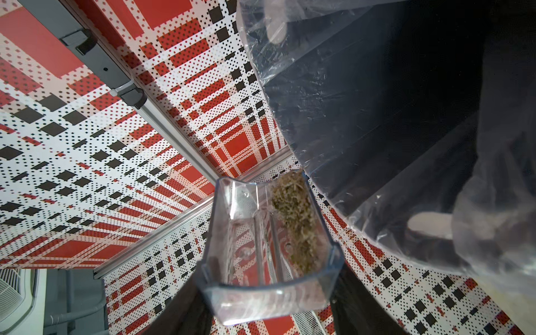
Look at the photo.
1. How far must the end effector move forward until its tips are level with the pencil sharpener tray at <270, 249>?
Approximately 1.4 centimetres.
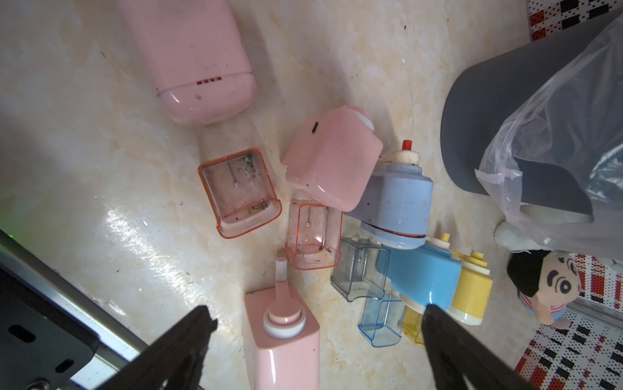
2. How far must the end effector move forward until its tips are level with the soiled pink tray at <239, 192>?
Approximately 12.6 centimetres.
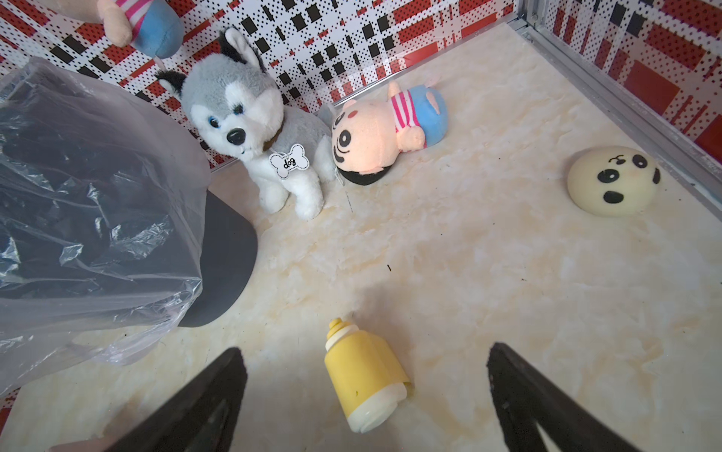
3. How far must the end effector move forward until its tips are level with the yellow sharpener?
Approximately 7.2 centimetres.
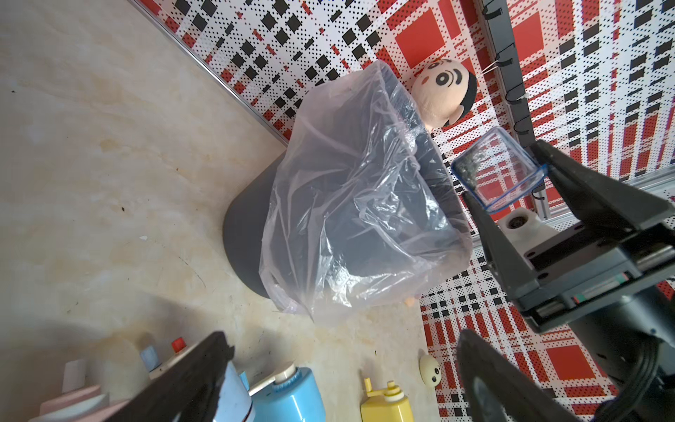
4. How far must the end effector move forward until its tips are level with the dark bin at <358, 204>?
Approximately 10.5 centimetres.
